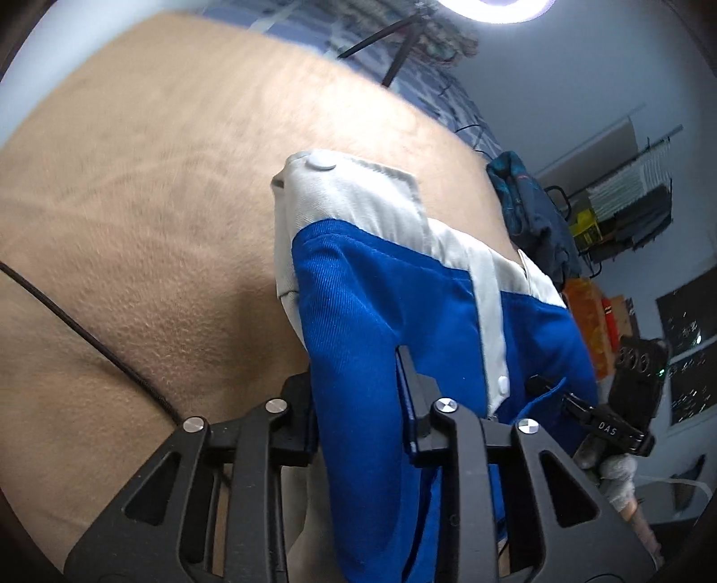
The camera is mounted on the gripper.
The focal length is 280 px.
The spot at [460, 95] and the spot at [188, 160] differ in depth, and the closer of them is the spot at [188, 160].
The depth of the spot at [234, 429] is 70 millimeters.
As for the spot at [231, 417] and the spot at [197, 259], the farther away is the spot at [197, 259].
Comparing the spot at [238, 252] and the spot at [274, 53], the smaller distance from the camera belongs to the spot at [238, 252].
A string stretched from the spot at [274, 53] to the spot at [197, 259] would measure 345 millimeters.
